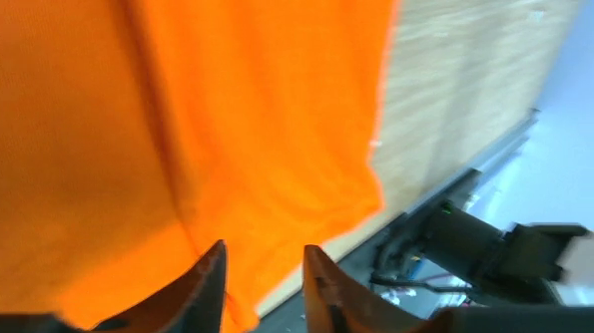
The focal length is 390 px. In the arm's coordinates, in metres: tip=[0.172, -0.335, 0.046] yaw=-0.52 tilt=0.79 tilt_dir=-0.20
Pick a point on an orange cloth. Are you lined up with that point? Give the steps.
Orange cloth: pixel (153, 109)
Going straight down, the gripper lands at: (216, 212)
Error right in the picture: about -0.018 m
Error up in the picture: about 0.051 m
Picture right, in the arm's axes = (cos(yaw), sin(yaw)) = (cos(-0.52), sin(-0.52)) = (0.868, -0.497)
Picture up, in the arm's axes = (-sin(yaw), cos(yaw)) = (0.497, 0.868)
Move = error right * picture right + error up * picture up = -0.018 * (0.868, -0.497) + 0.051 * (0.497, 0.868) = (0.010, 0.053) m
Goal = tip + move = (0.172, -0.335) + (0.010, 0.053) = (0.182, -0.282) m
Length of the move = sqrt(0.010^2 + 0.053^2) = 0.054 m
Lined up (within 0.02 m)? 0.054 >= 0.02, so no
